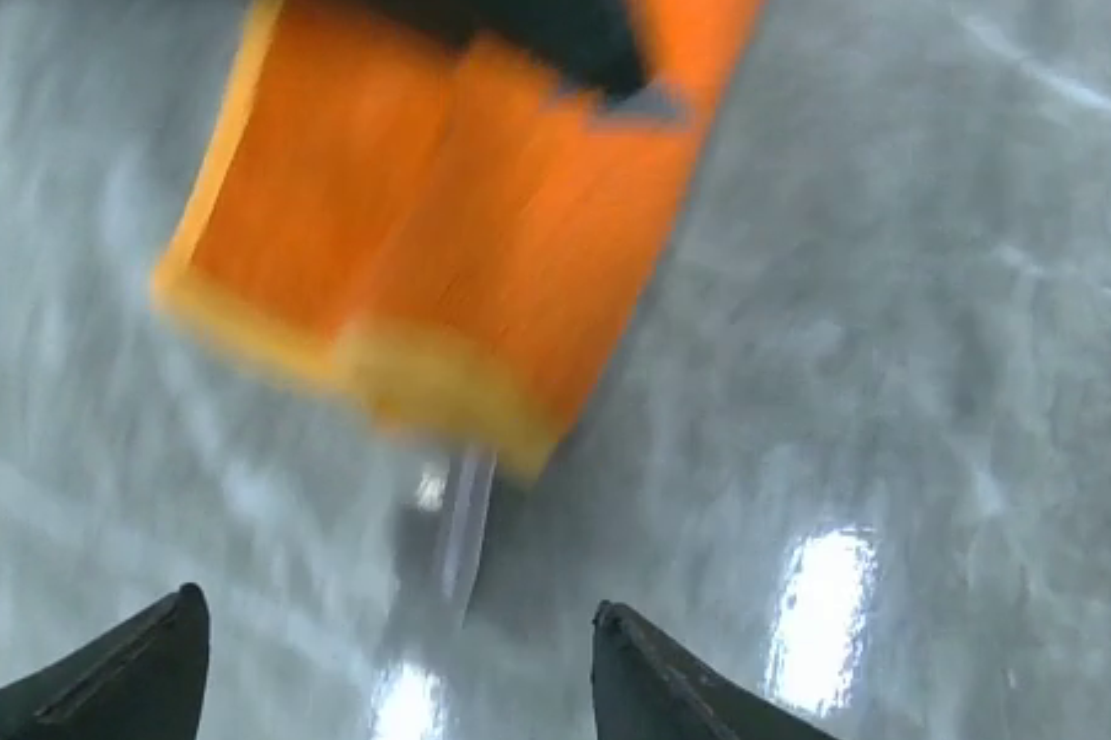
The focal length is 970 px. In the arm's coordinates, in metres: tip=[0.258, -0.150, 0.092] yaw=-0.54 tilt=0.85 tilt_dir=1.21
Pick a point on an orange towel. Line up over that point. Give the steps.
Orange towel: at (421, 232)
Spot straight below the gripper: (484, 565)
Error right in the image: about -0.006 m
Error up in the image: about 0.069 m
Image right, in the arm's axes = (cos(yaw), sin(yaw)) = (cos(-0.54), sin(-0.54)) = (0.858, -0.514)
Image up, in the arm's axes = (-sin(yaw), cos(yaw)) = (0.514, 0.858)
Move = error right * image right + error up * image up = -0.006 * (0.858, -0.514) + 0.069 * (0.514, 0.858) = (0.030, 0.062) m
New position = tip + move = (0.258, -0.150) + (0.030, 0.062) = (0.288, -0.088) m
Distance to move = sqrt(0.030^2 + 0.062^2) = 0.069 m
Lined up already (within 0.02 m)? 0.069 >= 0.02, so no
